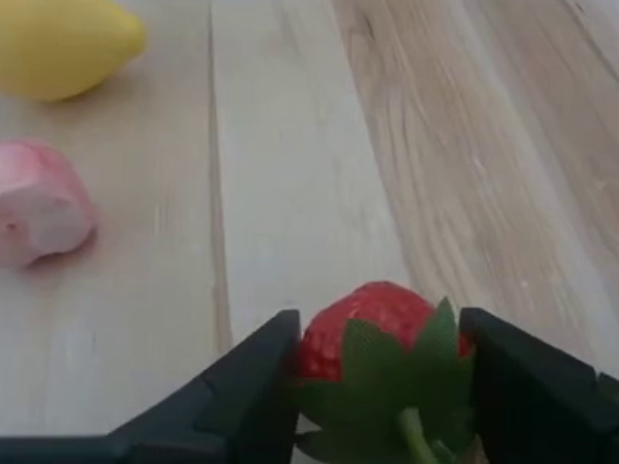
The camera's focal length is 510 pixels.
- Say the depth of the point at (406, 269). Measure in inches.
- approx. 4.8 inches
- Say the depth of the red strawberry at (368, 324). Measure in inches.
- approx. 3.3 inches
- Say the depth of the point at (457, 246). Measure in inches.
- approx. 4.9 inches
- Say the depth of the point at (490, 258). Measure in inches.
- approx. 4.8 inches
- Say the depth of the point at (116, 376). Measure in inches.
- approx. 4.6 inches
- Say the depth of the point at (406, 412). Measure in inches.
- approx. 3.3 inches
